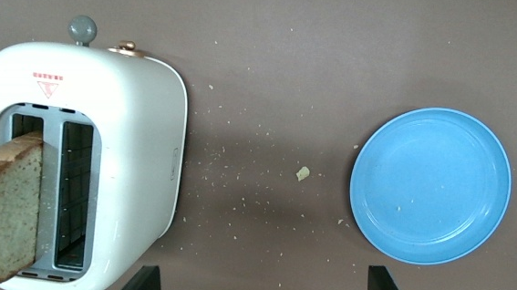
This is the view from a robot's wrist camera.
wrist cam up-down from the gripper's centerline to the bread slice seen at (17, 158): Up by 40 mm.
TCP delta to the white toaster seen at (108, 108): Left by 133 mm, up by 77 mm, forward by 124 mm.
TCP lateral offset to the blue plate seen at (431, 185): Right by 194 mm.
L/R of the bread slice seen at (17, 158) w.r.t. gripper: Left.
